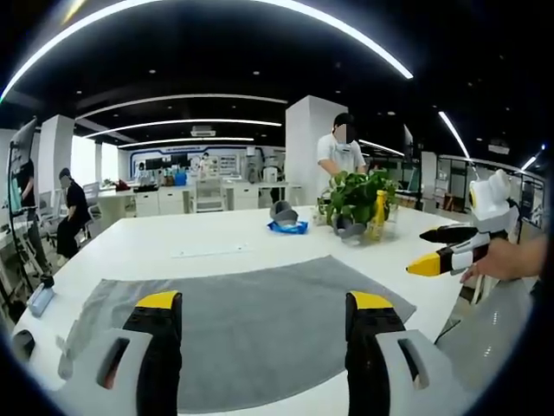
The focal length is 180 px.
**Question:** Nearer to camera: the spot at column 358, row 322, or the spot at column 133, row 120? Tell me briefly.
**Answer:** the spot at column 358, row 322

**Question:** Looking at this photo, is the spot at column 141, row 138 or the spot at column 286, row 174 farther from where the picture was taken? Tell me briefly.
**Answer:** the spot at column 141, row 138

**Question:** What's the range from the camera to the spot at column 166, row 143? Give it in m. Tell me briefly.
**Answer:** About 5.55 metres.

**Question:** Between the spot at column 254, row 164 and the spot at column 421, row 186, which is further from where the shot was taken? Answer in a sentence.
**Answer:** The spot at column 254, row 164 is further.

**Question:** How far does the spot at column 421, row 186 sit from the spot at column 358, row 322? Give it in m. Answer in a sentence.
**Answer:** They're about 2.08 metres apart.

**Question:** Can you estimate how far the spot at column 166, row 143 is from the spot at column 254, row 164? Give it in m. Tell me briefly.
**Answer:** Just about 4.13 metres.

